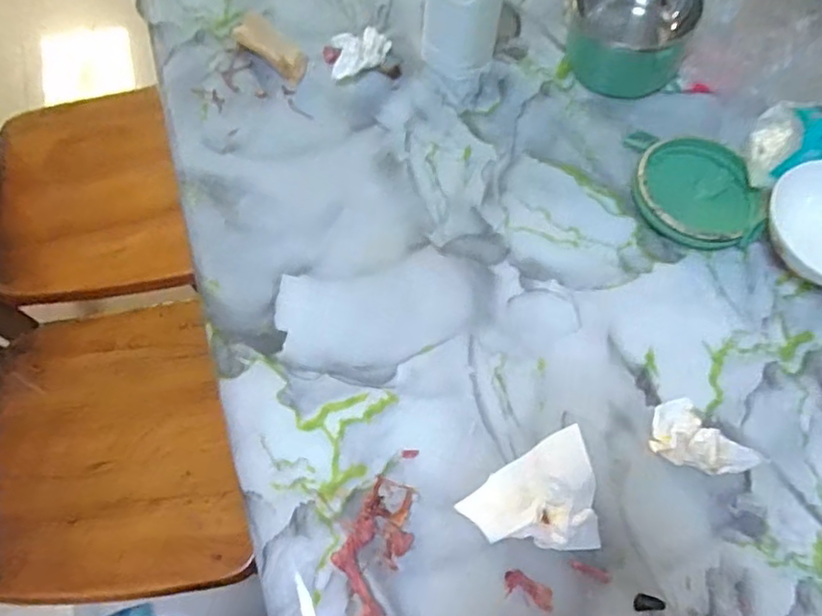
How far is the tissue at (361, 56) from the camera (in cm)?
77.7
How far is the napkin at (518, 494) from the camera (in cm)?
54.1
